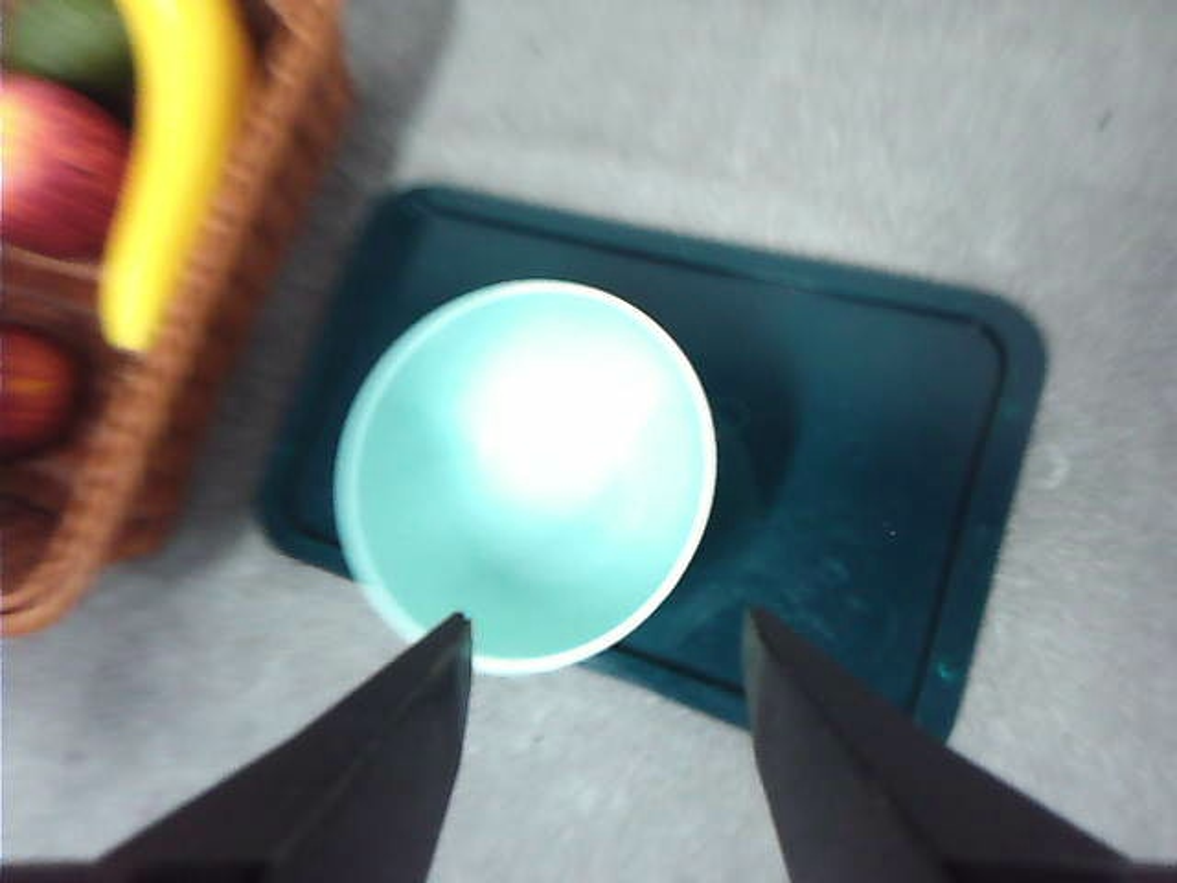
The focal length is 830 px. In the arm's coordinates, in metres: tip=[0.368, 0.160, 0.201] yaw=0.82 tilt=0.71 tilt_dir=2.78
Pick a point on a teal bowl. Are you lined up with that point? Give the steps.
Teal bowl: at (525, 464)
Going straight down, the gripper lands at: (758, 662)
Gap right in the image ≈ -0.083 m
Gap up in the image ≈ 0.070 m
Image right, in the arm's axes = (cos(yaw), sin(yaw)) = (cos(0.82), sin(0.82)) = (0.682, 0.731)
Image up, in the arm's axes = (-sin(yaw), cos(yaw)) = (-0.731, 0.682)
Move = gap right · image right + gap up · image up = -0.083 · (0.682, 0.731) + 0.070 · (-0.731, 0.682) = (-0.108, -0.013) m
New position = tip + move = (0.368, 0.160) + (-0.108, -0.013) = (0.260, 0.147) m
Distance to move = √((-0.108)² + (-0.013)²) = 0.109 m
Lined up (within 0.02 m)? 0.109 ≥ 0.02, so no
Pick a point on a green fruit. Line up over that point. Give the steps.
Green fruit: at (67, 41)
Going straight down, the gripper lands at: (758, 662)
Gap right in the image ≈ -0.262 m
Gap up in the image ≈ 0.243 m
Image right, in the arm's axes = (cos(yaw), sin(yaw)) = (cos(0.82), sin(0.82)) = (0.682, 0.731)
Image up, in the arm's axes = (-sin(yaw), cos(yaw)) = (-0.731, 0.682)
Move = gap right · image right + gap up · image up = -0.262 · (0.682, 0.731) + 0.243 · (-0.731, 0.682) = (-0.356, -0.026) m
New position = tip + move = (0.368, 0.160) + (-0.356, -0.026) = (0.012, 0.134) m
Distance to move = √((-0.356)² + (-0.026)²) = 0.357 m
Already lined up (within 0.02 m)? 0.357 ≥ 0.02, so no
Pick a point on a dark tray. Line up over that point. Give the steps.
Dark tray: at (872, 394)
Going straight down, the gripper lands at: (758, 662)
Gap right in the image ≈ 0.043 m
Gap up in the image ≈ 0.089 m
Image right, in the arm's axes = (cos(yaw), sin(yaw)) = (cos(0.82), sin(0.82)) = (0.682, 0.731)
Image up, in the arm's axes = (-sin(yaw), cos(yaw)) = (-0.731, 0.682)
Move = gap right · image right + gap up · image up = 0.043 · (0.682, 0.731) + 0.089 · (-0.731, 0.682) = (-0.036, 0.092) m
New position = tip + move = (0.368, 0.160) + (-0.036, 0.092) = (0.332, 0.252) m
Distance to move = √((-0.036)² + 0.092²) = 0.099 m
Already lined up (within 0.02 m)? 0.099 ≥ 0.02, so no
